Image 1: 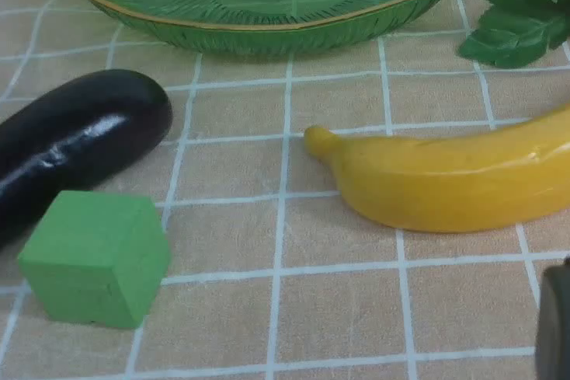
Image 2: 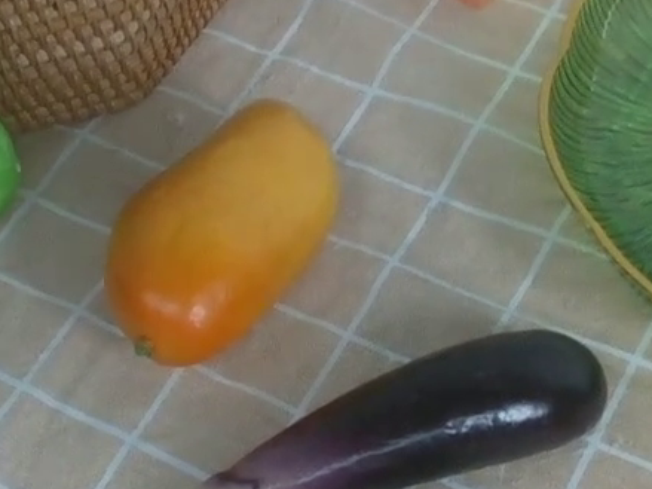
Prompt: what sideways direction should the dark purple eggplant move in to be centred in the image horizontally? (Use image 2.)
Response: left

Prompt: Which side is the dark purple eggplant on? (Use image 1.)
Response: left

